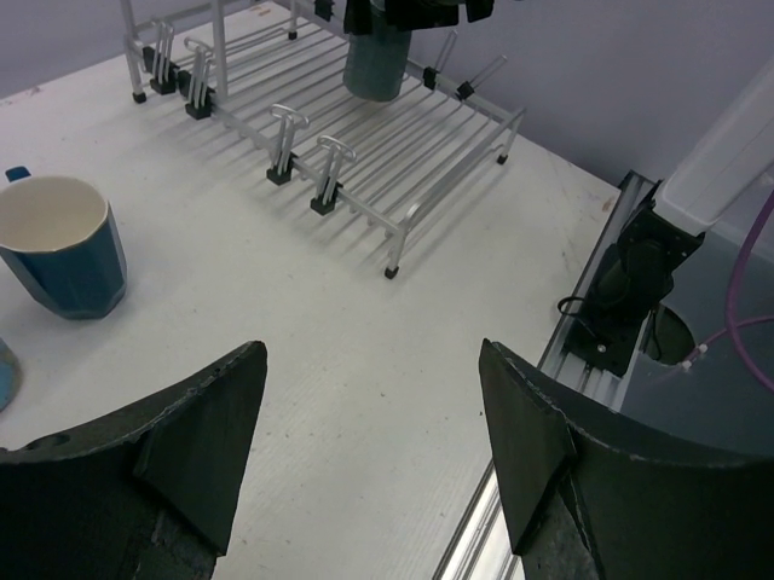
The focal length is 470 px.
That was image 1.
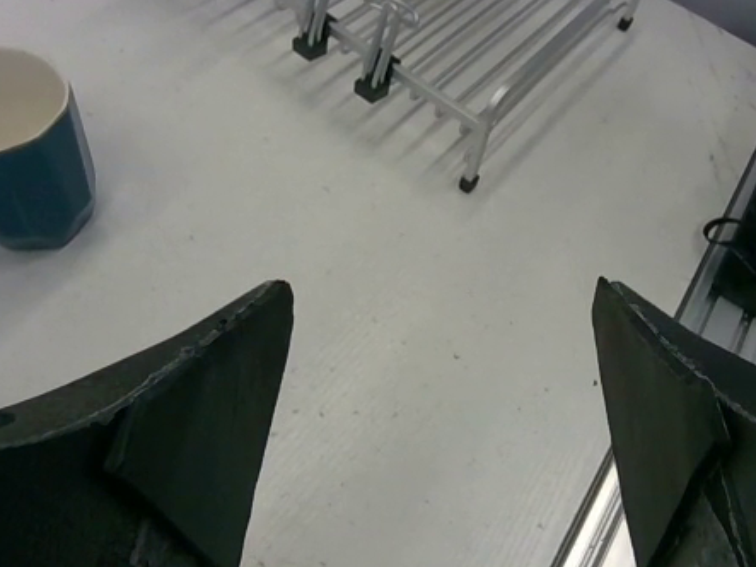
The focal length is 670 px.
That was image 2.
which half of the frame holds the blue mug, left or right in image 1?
Left
